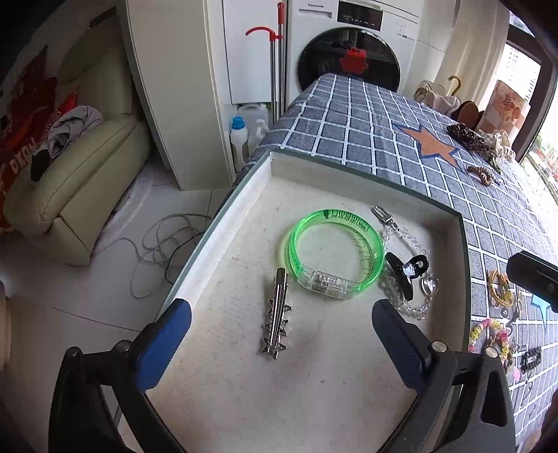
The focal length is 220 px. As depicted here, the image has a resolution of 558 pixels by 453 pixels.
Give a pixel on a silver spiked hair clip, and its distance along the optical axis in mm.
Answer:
(277,310), 142 mm

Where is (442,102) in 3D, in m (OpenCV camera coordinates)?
(0.708, -0.597, 0.598)

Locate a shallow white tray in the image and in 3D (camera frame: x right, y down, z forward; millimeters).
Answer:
[366, 179], at (81, -56, 188)

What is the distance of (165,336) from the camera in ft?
0.249

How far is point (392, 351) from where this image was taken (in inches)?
3.08

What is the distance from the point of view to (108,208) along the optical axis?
0.701 metres

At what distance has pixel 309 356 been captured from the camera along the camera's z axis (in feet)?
0.429

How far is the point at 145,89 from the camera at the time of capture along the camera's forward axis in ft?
1.661

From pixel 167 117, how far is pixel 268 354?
83.7cm

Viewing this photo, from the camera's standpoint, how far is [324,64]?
69.1 centimetres

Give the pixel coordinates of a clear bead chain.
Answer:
[415,244]

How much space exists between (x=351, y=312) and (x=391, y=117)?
38.1cm

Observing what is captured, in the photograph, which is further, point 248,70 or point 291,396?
point 248,70

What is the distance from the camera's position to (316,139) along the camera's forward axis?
27.3cm

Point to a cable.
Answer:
(161, 240)

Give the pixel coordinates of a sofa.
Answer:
(80, 181)

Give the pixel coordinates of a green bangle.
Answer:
[337,253]

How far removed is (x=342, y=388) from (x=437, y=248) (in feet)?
0.527

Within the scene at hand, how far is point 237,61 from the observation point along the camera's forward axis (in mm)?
702

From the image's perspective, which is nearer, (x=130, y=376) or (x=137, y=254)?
(x=130, y=376)

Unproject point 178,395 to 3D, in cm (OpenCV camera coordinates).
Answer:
(-7.4, 11.3, 11.1)

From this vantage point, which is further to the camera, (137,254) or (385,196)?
(137,254)
